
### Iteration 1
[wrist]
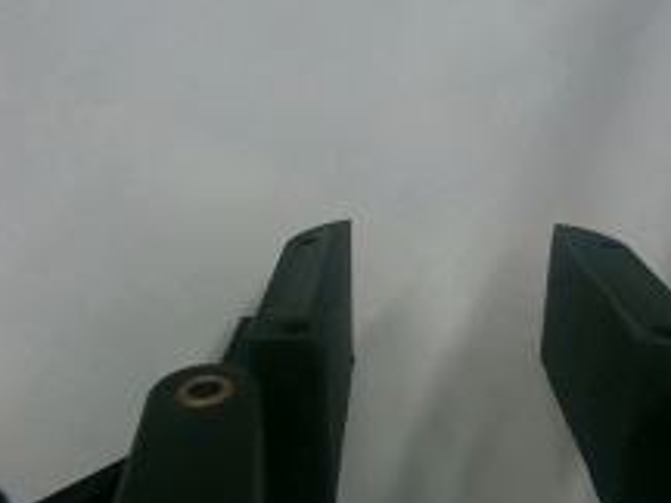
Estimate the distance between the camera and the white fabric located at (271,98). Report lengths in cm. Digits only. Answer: 15.7

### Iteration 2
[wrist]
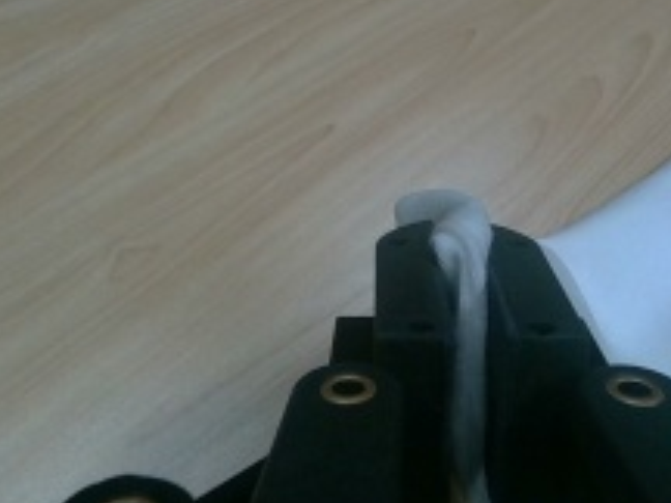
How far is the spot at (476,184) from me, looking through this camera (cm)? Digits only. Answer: 27.7
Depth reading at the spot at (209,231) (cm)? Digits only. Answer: 26.5
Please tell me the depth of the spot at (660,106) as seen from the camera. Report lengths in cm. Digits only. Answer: 30.3
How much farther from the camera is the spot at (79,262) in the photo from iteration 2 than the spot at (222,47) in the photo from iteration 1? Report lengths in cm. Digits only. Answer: 9.3
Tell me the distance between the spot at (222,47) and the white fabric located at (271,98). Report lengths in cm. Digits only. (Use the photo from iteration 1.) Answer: 2.0
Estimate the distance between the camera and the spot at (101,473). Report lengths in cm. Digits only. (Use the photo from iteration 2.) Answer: 21.4
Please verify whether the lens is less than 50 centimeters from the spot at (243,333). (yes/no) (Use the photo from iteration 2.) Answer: Yes.
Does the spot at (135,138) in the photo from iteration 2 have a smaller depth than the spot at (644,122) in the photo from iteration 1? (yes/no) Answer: No.
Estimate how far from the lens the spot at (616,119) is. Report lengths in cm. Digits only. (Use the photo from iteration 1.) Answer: 15.4
